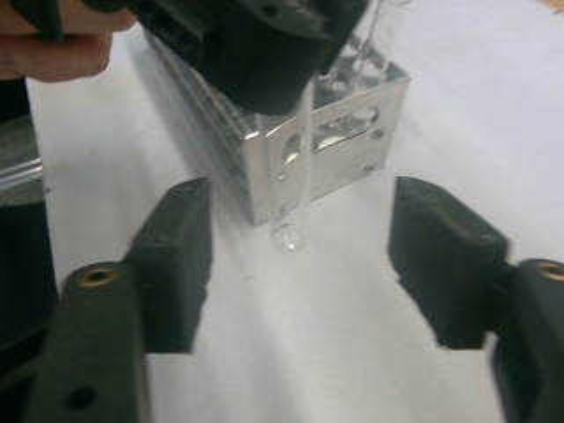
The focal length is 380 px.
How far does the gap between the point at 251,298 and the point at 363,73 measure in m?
0.140

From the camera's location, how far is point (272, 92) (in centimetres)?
7.8

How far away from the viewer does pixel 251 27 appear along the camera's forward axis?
70 millimetres

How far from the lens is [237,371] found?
19.2 centimetres

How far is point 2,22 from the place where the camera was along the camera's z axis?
12.0 cm

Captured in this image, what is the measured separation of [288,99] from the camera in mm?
79

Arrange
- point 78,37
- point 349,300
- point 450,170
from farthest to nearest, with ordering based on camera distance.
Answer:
point 450,170 → point 349,300 → point 78,37

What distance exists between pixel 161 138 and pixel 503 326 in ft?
0.888

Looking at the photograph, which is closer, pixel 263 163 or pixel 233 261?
pixel 263 163

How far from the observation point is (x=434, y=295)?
8.6cm

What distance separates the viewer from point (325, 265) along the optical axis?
0.740ft

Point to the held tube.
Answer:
(289, 187)

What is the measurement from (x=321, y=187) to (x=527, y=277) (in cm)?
18.1

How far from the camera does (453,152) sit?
0.903 feet

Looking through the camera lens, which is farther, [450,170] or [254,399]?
[450,170]

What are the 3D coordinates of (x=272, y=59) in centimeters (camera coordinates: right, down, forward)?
(-0.2, -2.9, 7.3)

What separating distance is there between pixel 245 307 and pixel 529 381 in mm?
163

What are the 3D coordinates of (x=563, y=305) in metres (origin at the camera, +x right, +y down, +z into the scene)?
(0.045, 0.015, 0.062)
